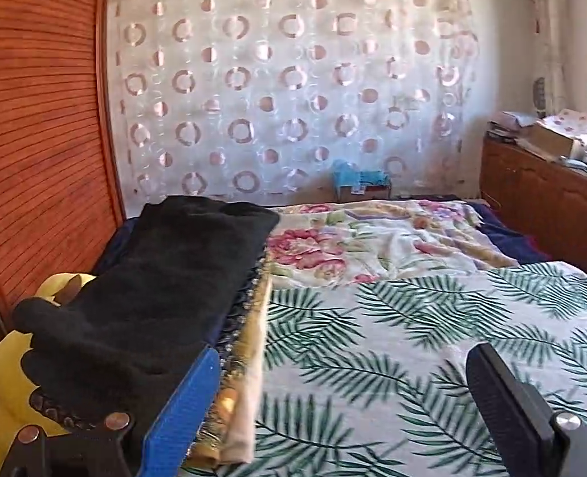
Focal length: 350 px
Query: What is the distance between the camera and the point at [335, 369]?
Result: Around 12.6 inches.
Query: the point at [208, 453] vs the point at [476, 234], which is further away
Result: The point at [476, 234].
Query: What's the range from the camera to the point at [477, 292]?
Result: Around 16.4 inches.
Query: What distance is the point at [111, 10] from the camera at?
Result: Around 60.3 inches.
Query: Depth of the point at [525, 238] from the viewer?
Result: Around 43.6 inches.
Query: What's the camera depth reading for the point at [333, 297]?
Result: Around 16.9 inches.
